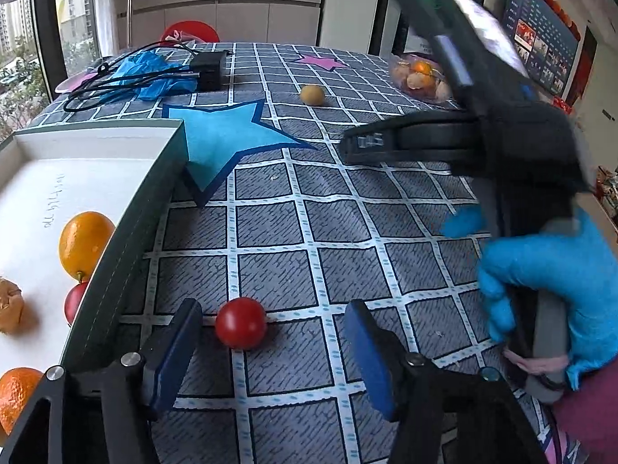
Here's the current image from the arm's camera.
Q1. Looking at the picture, what's the actual width of the red tomato (millimeters)?
A1. 22 mm

Q2. Please tell me whether the checked grey tablecloth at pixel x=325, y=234 or the red tomato is farther from the camera.
A2. the checked grey tablecloth

Q3. how far is it the red tomato at pixel x=241, y=322 to the white tray at pixel x=131, y=216
(Unit: millimeters)
A3. 72 mm

